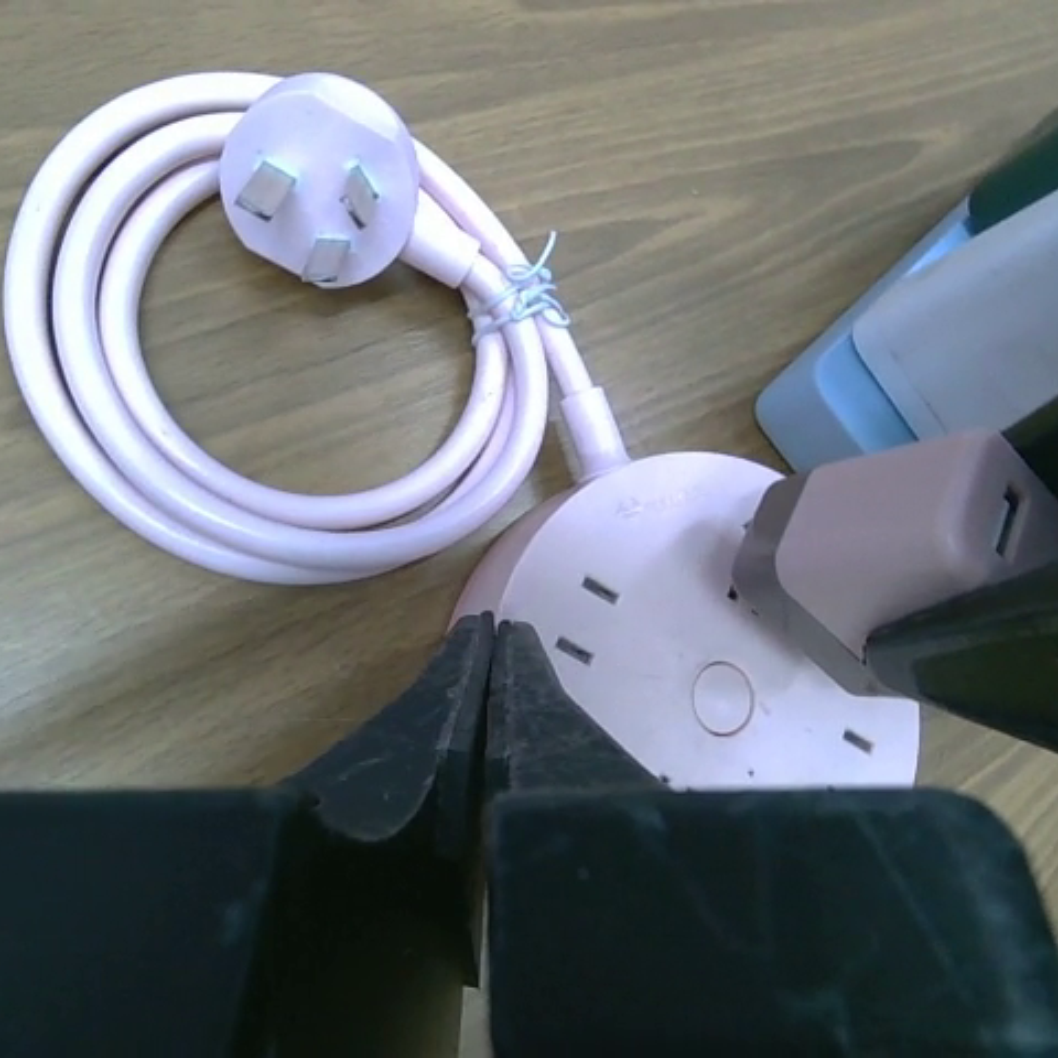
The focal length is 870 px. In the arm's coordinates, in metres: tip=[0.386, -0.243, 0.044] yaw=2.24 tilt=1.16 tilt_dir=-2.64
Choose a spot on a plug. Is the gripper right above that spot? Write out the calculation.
Plug: pixel (320, 175)
Going straight down, the gripper lands at: (446, 655)
Gap right in the image ~ -0.035 m
Gap up in the image ~ 0.080 m
Image right, in the arm's axes = (cos(yaw), sin(yaw)) = (cos(2.24), sin(2.24)) = (-0.620, 0.784)
Image up, in the arm's axes = (-sin(yaw), cos(yaw)) = (-0.784, -0.620)
Move = gap right * image right + gap up * image up = -0.035 * (-0.620, 0.784) + 0.080 * (-0.784, -0.620) = (-0.041, -0.077) m
Target = tip + move = (0.386, -0.243) + (-0.041, -0.077) = (0.345, -0.320) m
Length of the move = sqrt((-0.041)**2 + (-0.077)**2) = 0.087 m
Lined up (within 0.02 m)? 0.087 >= 0.02, so no
